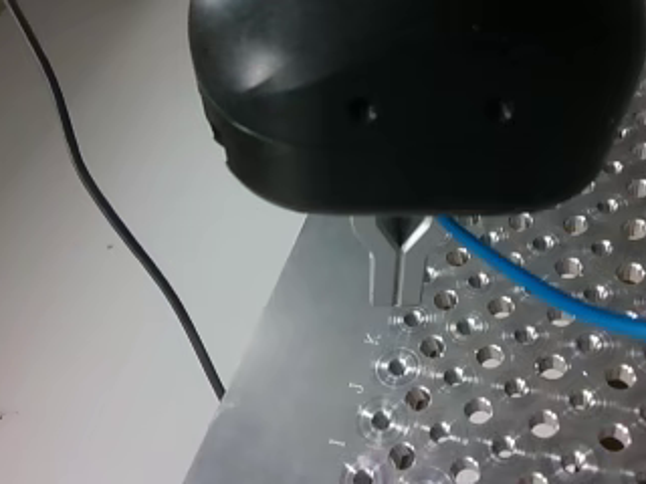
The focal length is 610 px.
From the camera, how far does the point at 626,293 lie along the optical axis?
0.667ft

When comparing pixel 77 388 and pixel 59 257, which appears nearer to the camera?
pixel 77 388

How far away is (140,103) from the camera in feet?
5.16

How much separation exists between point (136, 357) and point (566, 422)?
98.1 cm

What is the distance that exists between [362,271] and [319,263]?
2.0cm

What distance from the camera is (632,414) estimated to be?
0.18 metres

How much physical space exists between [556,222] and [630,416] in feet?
0.26

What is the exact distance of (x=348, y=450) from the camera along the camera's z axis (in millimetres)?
200

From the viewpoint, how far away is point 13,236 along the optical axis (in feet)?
4.67

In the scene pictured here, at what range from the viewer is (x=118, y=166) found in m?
1.43

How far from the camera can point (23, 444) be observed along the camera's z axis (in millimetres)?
1026

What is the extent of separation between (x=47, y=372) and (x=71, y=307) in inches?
5.61

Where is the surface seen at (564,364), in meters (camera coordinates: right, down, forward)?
(0.078, 0.040, 0.195)

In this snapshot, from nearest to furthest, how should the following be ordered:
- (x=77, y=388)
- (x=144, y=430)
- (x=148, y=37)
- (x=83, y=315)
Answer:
(x=144, y=430), (x=77, y=388), (x=83, y=315), (x=148, y=37)

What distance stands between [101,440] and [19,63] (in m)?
1.49

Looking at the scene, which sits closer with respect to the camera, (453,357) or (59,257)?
(453,357)

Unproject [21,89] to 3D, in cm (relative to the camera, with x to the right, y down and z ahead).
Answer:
(-89.2, -45.1, 188.5)

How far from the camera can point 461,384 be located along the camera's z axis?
0.664 ft

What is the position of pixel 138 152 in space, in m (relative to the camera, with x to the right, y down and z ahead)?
(-0.423, -0.206, 1.441)

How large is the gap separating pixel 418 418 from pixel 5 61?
2.23 meters

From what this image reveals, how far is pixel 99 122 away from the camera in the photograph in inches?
62.07

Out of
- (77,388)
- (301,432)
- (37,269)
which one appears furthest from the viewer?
(37,269)

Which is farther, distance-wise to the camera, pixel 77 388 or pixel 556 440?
pixel 77 388
